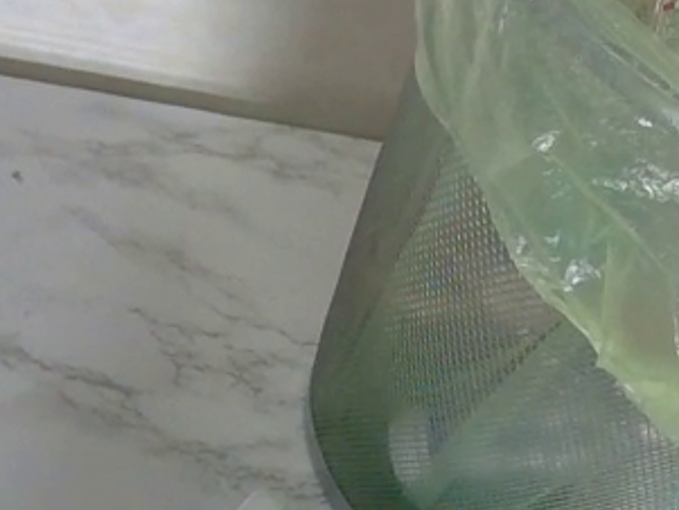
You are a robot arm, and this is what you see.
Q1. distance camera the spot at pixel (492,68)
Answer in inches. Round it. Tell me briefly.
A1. Maybe 10 inches.

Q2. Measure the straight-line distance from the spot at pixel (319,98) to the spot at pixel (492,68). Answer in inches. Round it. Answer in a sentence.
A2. My estimate is 17 inches.

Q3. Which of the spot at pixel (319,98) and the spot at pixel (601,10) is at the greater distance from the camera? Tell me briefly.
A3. Probably the spot at pixel (319,98).

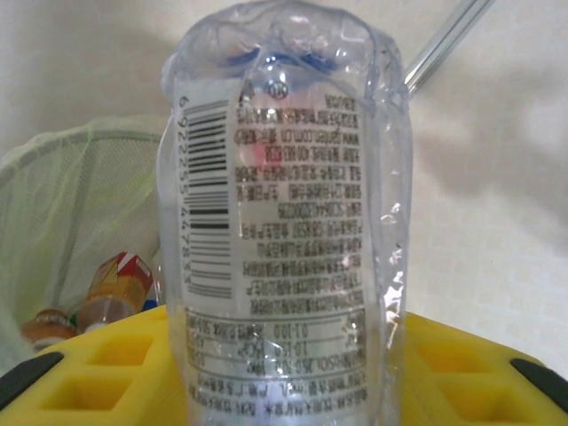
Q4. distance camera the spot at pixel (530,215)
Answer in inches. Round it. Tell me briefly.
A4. Maybe 23 inches.

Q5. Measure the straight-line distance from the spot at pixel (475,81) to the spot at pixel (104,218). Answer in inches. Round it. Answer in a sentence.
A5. My estimate is 26 inches.

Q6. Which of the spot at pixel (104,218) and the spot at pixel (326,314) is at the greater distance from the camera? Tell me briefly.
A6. Probably the spot at pixel (104,218).

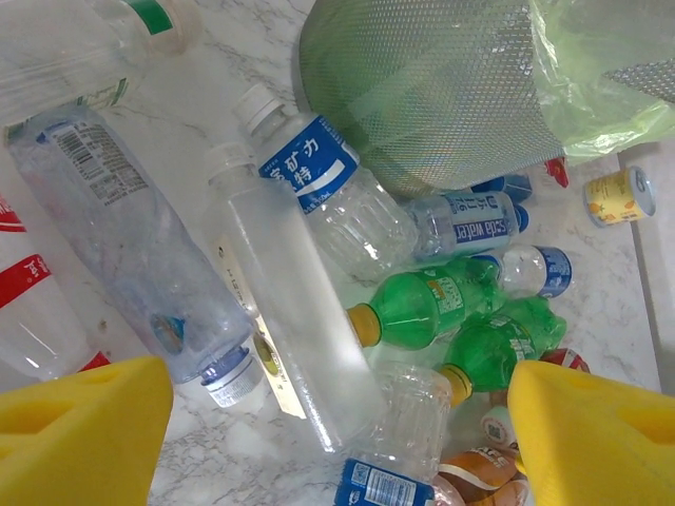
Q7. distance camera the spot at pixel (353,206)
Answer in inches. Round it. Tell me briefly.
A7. Maybe 12 inches.

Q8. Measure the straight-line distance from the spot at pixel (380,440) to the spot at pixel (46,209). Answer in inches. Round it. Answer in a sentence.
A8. My estimate is 10 inches.

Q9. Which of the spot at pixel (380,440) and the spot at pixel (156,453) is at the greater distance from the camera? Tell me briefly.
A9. Probably the spot at pixel (380,440).

